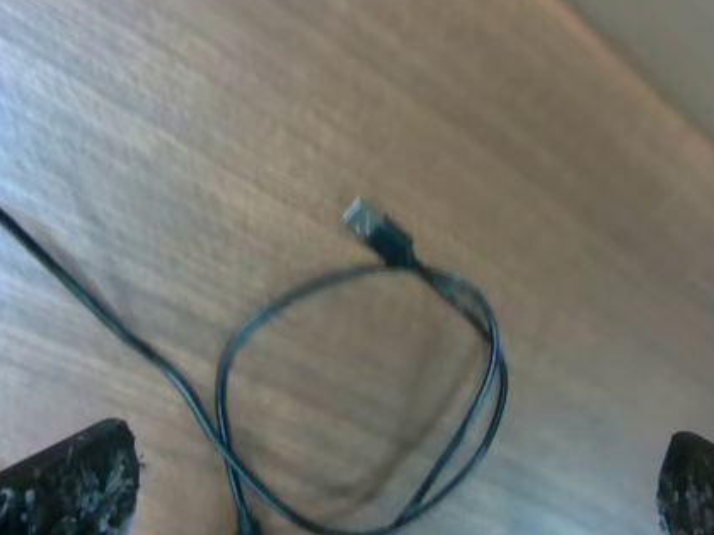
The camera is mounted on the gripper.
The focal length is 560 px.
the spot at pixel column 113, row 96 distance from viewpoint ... 212 millimeters
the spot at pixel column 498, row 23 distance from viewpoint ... 272 millimeters
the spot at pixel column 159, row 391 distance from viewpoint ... 209 millimeters
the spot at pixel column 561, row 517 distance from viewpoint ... 260 millimeters
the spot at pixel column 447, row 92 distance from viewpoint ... 259 millimeters
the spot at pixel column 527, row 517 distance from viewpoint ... 254 millimeters
